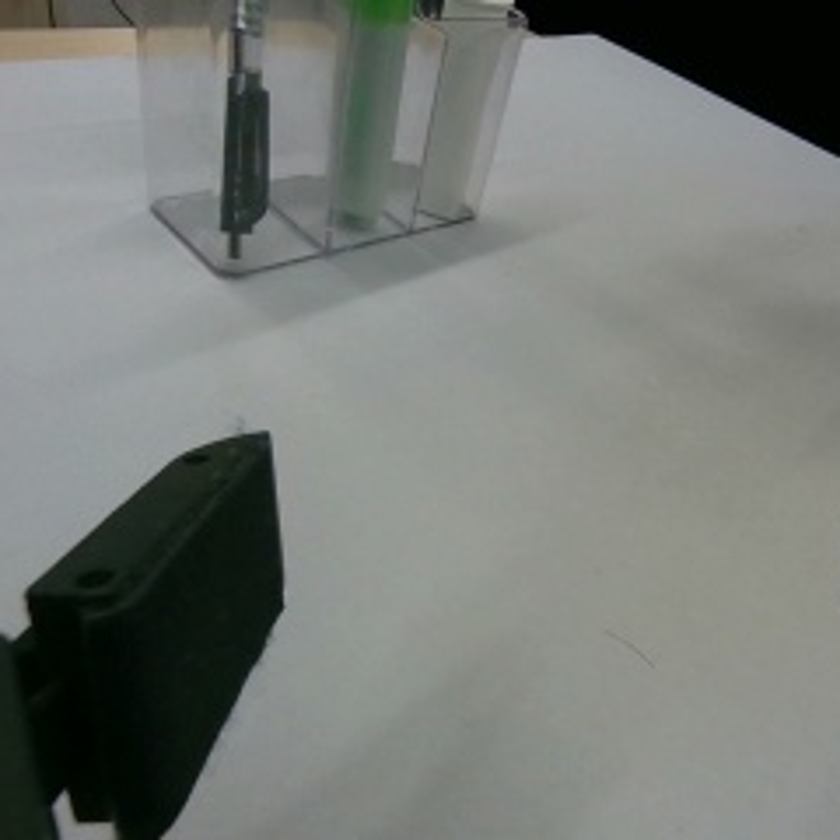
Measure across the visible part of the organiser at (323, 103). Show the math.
Real size ≈ 13.2 cm
Opposite edges: (145, 138), (495, 138)
Apparent size = 495 - 145 = 350 px
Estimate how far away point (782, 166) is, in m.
0.51
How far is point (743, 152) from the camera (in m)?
0.51
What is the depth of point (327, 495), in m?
0.20
